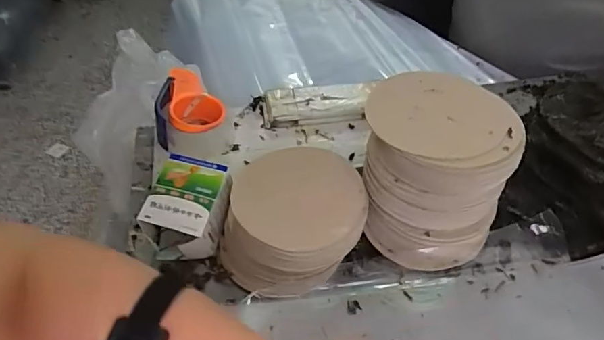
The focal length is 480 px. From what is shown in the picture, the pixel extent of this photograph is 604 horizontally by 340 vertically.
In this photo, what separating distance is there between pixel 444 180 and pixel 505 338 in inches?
7.36

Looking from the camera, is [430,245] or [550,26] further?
[550,26]

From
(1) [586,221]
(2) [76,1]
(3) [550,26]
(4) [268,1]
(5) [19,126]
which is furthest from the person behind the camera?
(2) [76,1]

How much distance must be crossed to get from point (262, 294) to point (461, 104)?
316 mm

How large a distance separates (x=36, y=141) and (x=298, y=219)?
1.46 meters

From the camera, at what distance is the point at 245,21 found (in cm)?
118.0

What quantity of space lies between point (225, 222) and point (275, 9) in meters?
0.71

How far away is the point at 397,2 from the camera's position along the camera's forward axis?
1434 mm

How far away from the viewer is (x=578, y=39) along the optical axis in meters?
0.91

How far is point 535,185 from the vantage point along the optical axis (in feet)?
2.22

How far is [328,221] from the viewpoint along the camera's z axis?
53.6 cm

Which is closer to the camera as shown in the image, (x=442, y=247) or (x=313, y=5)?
(x=442, y=247)

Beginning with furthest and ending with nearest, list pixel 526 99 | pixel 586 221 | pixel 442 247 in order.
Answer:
1. pixel 526 99
2. pixel 586 221
3. pixel 442 247

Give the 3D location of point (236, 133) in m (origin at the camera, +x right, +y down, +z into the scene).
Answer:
(-0.099, -0.055, 0.722)

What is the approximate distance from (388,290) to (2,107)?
1.74m

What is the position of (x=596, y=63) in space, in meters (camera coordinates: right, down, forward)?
(0.564, -0.203, 0.897)

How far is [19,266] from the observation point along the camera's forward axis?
301mm

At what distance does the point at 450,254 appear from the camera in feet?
1.86

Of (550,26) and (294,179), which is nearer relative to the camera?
(294,179)

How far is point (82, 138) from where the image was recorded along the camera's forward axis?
104.4 cm

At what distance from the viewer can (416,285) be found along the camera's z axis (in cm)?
56.3

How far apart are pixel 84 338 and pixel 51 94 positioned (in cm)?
174.7

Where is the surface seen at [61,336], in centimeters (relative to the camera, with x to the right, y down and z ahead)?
(-15.3, 10.6, 30.7)
